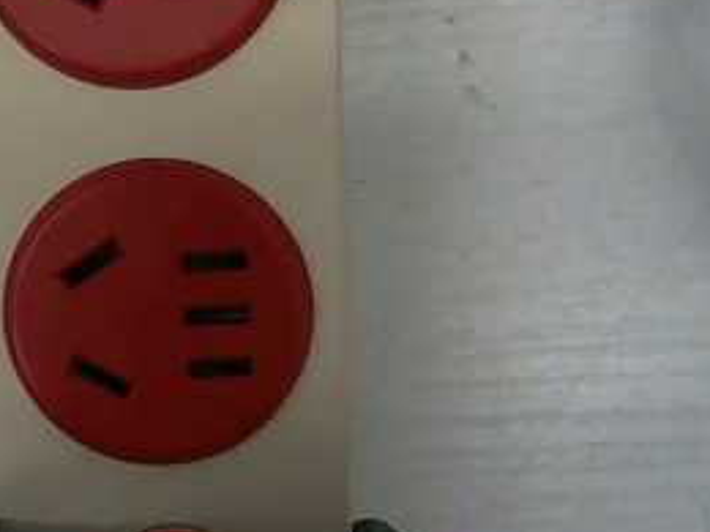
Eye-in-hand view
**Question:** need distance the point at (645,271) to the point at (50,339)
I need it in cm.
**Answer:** It comes to 9 centimeters.

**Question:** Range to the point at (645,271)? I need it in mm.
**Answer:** Looks like 165 millimeters.

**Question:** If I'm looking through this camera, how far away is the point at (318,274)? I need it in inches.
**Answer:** About 5 inches.

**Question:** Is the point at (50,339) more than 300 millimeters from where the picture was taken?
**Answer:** no

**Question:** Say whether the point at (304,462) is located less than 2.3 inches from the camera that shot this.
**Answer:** no

